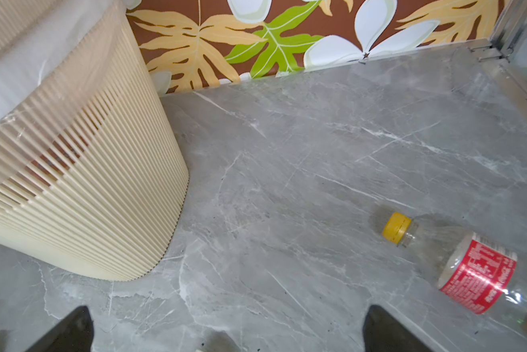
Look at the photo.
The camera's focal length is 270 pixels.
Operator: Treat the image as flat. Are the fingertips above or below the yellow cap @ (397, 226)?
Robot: Below
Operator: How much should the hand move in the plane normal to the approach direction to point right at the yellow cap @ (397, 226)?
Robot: Right by 17.8 cm, then down by 8.7 cm
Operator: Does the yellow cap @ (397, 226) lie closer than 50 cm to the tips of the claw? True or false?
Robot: True
